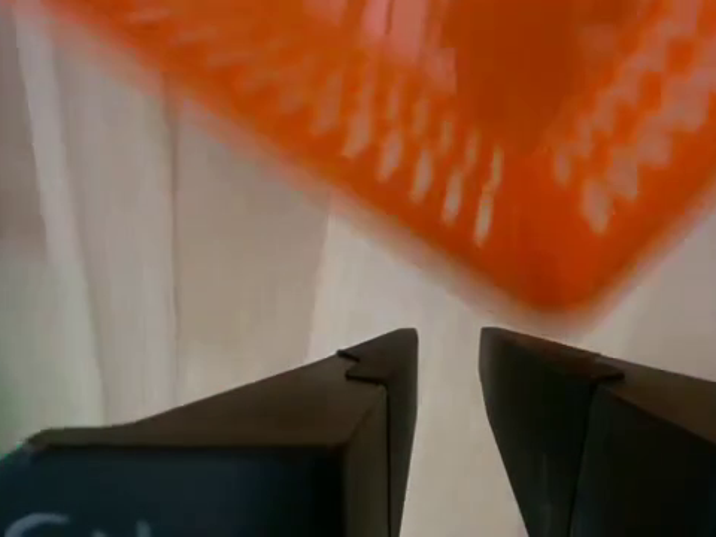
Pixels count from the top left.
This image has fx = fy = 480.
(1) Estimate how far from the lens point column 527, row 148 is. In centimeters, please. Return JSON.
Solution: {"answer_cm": 10.9}
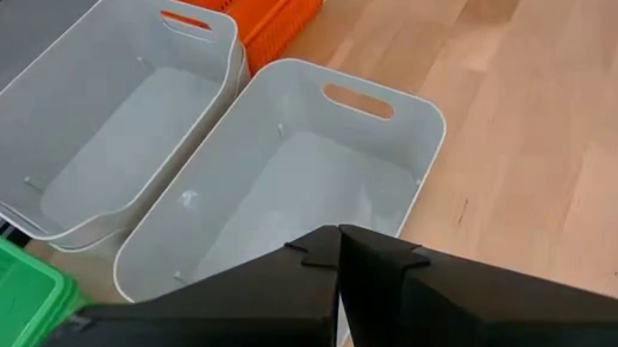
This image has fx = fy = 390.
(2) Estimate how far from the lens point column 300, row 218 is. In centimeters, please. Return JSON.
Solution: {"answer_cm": 30.2}
